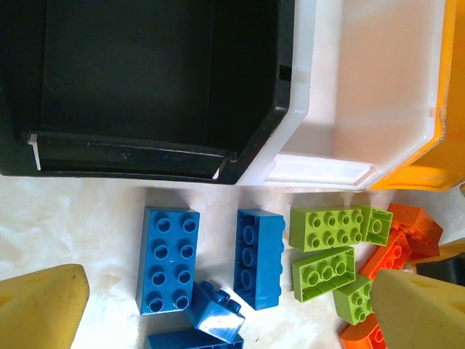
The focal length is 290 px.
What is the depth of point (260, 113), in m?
0.140
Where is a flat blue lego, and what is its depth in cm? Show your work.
Location: (168, 258)
Edges: (163, 312), (172, 209)
Size in pixels = √((172 - 163)² + (312 - 209)²) = 103 px
Physical size ≈ 6.4 cm
Depth = focal length · physical size / size in pixels = 290 · 6.4 / 103 = 18.0 cm
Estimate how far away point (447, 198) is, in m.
0.346
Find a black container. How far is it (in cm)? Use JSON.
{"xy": [131, 156], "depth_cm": 14.3}
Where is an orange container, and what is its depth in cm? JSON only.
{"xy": [429, 167], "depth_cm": 25.1}
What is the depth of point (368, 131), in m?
0.218
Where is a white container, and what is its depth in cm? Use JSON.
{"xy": [320, 171], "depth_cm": 19.9}
